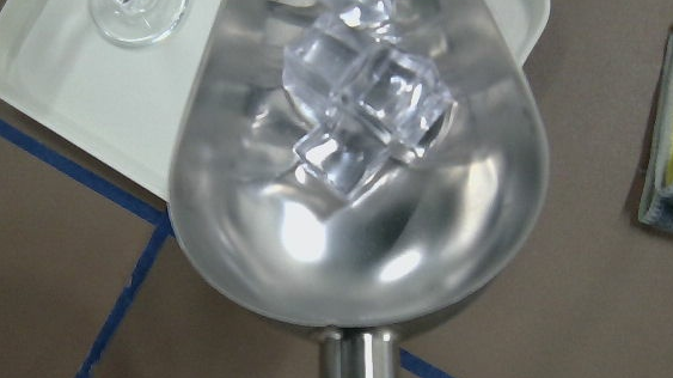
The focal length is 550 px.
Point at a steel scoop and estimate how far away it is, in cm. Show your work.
Position in the image: (365, 272)
Edges: (169, 183), (483, 285)
Size in the image = √((483 - 169)² + (285 - 183)²) = 330 px
Real size ≈ 8.7 cm
Depth = focal length · real size / size in the image = 550 · 8.7 / 330 = 14.5 cm
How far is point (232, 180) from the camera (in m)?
0.140
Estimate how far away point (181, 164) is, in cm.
14.4
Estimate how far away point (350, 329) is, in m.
0.127
